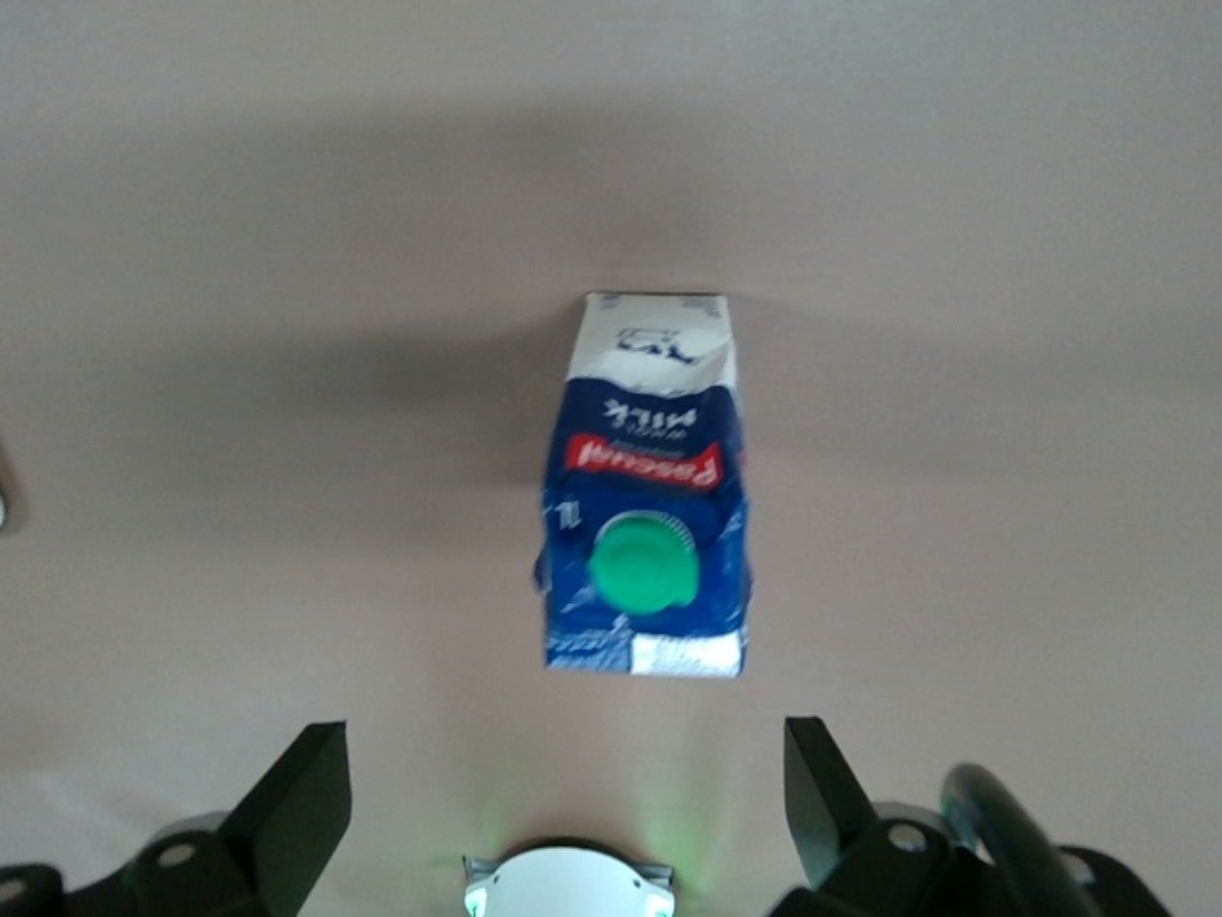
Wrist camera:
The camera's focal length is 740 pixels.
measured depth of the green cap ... 24 cm.
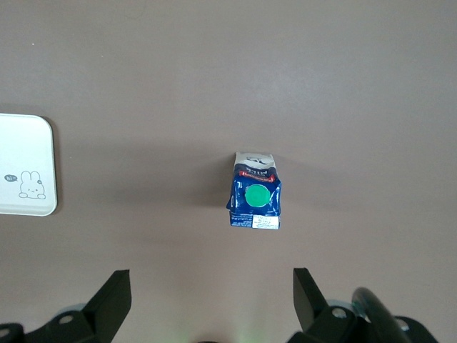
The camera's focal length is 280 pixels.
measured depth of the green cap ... 39 cm.
